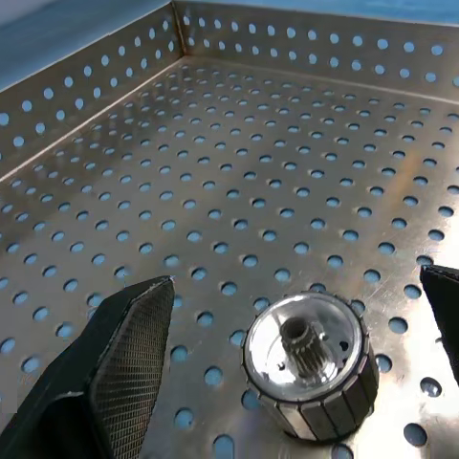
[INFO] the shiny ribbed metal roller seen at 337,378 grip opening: 38 mm
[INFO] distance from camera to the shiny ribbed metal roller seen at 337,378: 106 mm
